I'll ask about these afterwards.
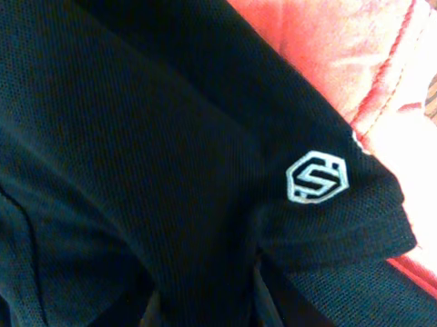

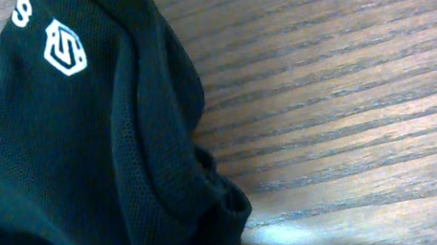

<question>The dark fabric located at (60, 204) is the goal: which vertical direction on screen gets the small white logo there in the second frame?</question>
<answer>down</answer>
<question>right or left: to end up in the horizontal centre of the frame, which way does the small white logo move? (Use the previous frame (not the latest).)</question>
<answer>left</answer>
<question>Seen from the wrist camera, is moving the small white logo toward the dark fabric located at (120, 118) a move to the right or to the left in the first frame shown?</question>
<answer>left</answer>
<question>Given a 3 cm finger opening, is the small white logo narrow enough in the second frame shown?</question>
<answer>Yep.</answer>
